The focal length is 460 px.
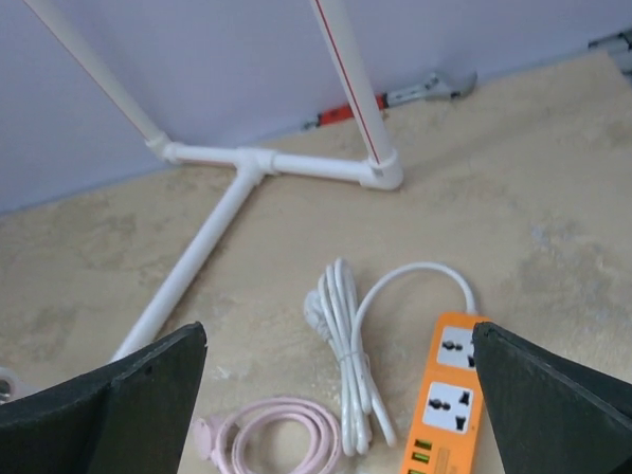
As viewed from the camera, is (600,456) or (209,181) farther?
(209,181)

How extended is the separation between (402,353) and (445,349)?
50 millimetres

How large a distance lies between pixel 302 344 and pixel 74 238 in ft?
1.41

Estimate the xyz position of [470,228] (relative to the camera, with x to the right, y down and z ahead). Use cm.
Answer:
(16.1, -0.9, 46.8)

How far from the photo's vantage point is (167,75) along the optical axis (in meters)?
0.64

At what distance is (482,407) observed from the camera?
0.35 m

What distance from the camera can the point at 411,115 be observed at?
0.60 metres

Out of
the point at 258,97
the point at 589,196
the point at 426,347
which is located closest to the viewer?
the point at 426,347

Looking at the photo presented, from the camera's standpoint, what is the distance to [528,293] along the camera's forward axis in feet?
1.33

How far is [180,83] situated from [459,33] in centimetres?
38.1

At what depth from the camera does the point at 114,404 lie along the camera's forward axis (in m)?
0.09

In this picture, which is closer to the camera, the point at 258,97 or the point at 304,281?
the point at 304,281

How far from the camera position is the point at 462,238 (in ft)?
1.52

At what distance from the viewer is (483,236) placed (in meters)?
0.46

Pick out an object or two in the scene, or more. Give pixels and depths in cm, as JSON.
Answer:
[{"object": "orange power strip", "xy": [444, 405], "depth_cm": 34.9}]

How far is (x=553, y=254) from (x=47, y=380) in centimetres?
57.3

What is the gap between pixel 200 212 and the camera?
0.63 m

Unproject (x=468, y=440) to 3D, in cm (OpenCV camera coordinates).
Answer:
(11.2, 15.0, 32.9)
